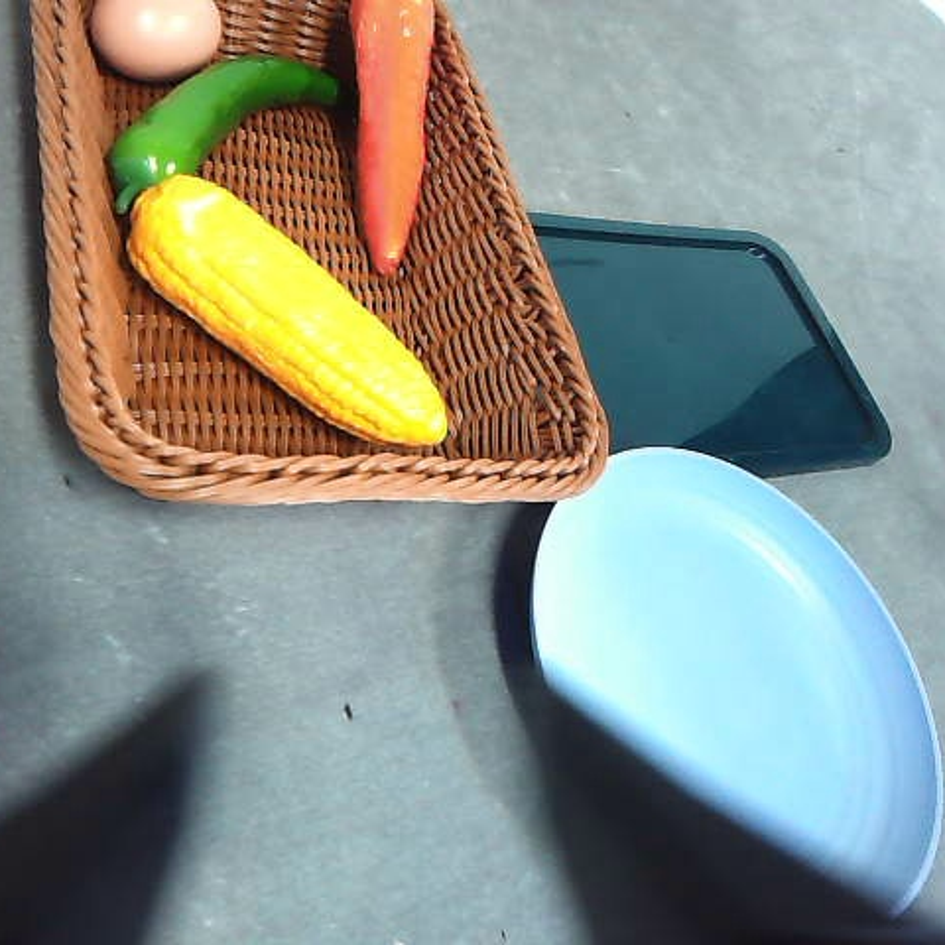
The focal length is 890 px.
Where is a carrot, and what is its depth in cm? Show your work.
Location: (392, 121)
Edge pixels: (357, 136), (426, 136)
Apparent size = 426 - 357 = 69 px
Physical size: about 3.1 cm
Distance from the camera = focal length * physical size / apparent size = 890 * 3.1 / 69 = 40.0 cm
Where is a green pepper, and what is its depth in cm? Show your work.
Location: (193, 117)
Edge pixels: (190, 77), (224, 141)
Apparent size = sqrt((224 - 190)^2 + (141 - 77)^2) = 72 px
Physical size: about 3.0 cm
Distance from the camera = focal length * physical size / apparent size = 890 * 3.0 / 72 = 37.1 cm
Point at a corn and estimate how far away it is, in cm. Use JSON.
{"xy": [284, 310], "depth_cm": 31.7}
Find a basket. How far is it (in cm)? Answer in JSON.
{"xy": [95, 373], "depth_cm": 26.0}
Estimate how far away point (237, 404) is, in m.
0.34
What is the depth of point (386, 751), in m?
0.31
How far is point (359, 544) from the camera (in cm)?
34.7
